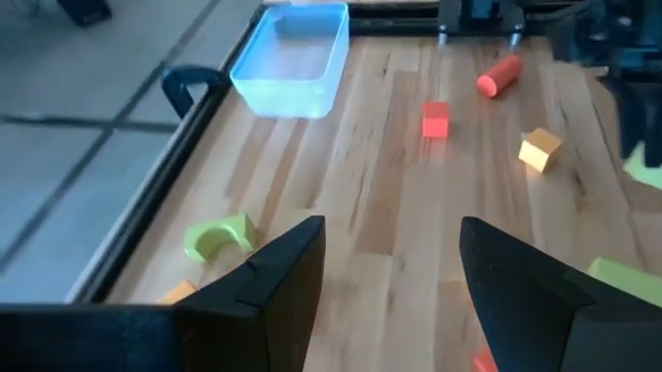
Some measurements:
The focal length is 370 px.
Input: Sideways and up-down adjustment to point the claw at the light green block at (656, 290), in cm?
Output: right 21.4; down 12.7
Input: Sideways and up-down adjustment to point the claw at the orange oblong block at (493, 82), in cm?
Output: right 14.9; up 0.4
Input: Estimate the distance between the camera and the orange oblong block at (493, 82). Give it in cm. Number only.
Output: 46.1
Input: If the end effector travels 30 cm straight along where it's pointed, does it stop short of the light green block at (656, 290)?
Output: no
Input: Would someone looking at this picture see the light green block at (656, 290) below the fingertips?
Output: yes
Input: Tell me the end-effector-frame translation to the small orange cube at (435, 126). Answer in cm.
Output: right 7.0; down 4.2; forward 32.8
